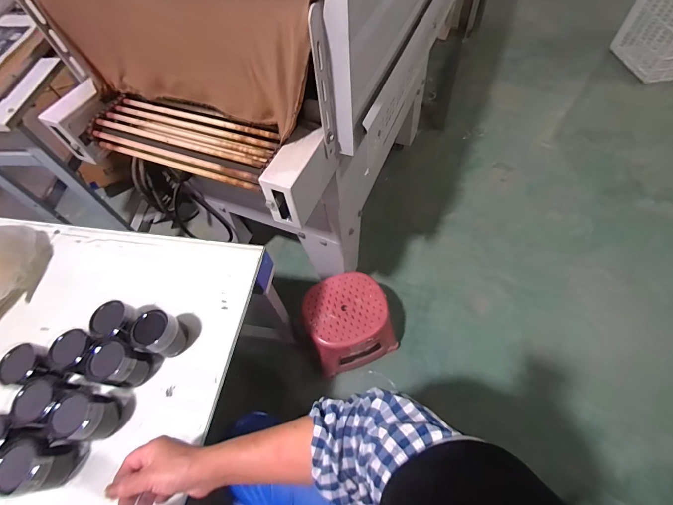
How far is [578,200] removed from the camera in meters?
1.356

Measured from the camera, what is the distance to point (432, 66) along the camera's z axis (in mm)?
1861

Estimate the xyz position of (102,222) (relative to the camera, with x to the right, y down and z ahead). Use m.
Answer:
(-1.252, -0.158, 1.724)

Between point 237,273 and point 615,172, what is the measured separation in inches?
64.33

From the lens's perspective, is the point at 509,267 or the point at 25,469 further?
the point at 509,267

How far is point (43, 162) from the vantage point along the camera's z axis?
2.748ft

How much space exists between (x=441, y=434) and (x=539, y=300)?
1.052 meters

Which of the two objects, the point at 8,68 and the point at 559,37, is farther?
the point at 559,37

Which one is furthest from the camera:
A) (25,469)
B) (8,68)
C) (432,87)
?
(432,87)

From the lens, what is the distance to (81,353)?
51.8 centimetres

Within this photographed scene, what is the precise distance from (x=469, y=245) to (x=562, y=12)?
1857 mm

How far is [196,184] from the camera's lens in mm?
1041

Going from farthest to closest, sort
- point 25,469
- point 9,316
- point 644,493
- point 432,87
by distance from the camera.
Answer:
1. point 432,87
2. point 644,493
3. point 9,316
4. point 25,469

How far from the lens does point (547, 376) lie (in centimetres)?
107.8

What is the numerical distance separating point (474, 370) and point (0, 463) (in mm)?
1092

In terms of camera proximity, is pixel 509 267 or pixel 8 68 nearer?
pixel 8 68

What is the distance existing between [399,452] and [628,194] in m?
1.601

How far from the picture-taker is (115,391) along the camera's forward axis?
22.01 inches

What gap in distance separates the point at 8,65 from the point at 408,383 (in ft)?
4.562

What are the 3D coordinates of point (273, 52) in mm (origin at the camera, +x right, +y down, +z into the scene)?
(-90, -287, 463)

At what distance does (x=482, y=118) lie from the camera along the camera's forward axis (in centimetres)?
165.2

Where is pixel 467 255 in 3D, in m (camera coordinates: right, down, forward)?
(0.508, 0.012, 1.249)

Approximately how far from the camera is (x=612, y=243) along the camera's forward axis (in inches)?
50.85
